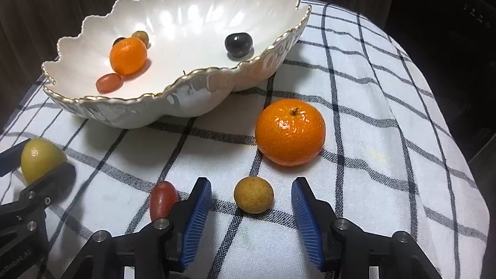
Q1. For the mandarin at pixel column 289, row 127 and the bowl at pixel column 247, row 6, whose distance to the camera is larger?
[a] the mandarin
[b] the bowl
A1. b

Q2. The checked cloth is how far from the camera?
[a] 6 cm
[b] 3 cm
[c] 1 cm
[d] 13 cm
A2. d

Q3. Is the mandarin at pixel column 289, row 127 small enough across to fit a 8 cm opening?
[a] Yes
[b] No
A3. a

